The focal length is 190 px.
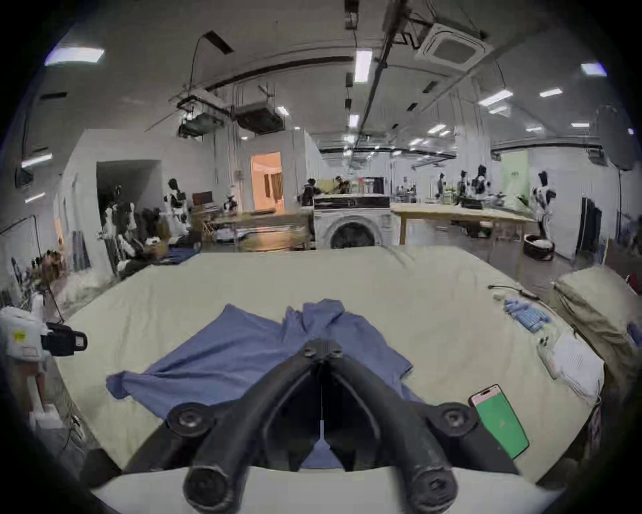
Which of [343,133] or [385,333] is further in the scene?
[343,133]

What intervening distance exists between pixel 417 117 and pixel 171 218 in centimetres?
896.2

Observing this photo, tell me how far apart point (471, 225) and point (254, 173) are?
21.474 ft

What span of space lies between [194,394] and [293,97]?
850.4 cm

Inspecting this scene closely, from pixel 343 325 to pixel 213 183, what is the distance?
21.801 ft

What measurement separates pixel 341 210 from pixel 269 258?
0.678 metres

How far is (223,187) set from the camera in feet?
17.814

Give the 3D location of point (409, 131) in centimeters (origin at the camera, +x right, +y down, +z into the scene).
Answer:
(357.3, -507.0, 604.1)

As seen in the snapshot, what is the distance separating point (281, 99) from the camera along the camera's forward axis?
5.694m

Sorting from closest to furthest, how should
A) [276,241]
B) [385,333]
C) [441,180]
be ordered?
1. [385,333]
2. [276,241]
3. [441,180]

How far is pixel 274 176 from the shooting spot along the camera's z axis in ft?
19.692

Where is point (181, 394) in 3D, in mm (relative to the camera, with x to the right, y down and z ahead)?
(-264, 258, 230)

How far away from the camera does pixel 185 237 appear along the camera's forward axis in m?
3.125

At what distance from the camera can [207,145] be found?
4.833m

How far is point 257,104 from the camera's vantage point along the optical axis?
12.677ft

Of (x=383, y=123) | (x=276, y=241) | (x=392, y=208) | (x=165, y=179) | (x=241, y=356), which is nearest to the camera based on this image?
(x=241, y=356)

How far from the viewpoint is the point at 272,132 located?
5424 mm

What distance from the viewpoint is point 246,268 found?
0.842 meters

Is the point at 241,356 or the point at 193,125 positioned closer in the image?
the point at 241,356

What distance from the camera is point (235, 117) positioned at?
4.036m

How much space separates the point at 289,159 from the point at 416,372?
6.569m

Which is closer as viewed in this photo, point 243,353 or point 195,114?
point 243,353

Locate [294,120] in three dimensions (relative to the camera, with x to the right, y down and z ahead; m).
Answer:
(-1.043, -5.279, 6.074)
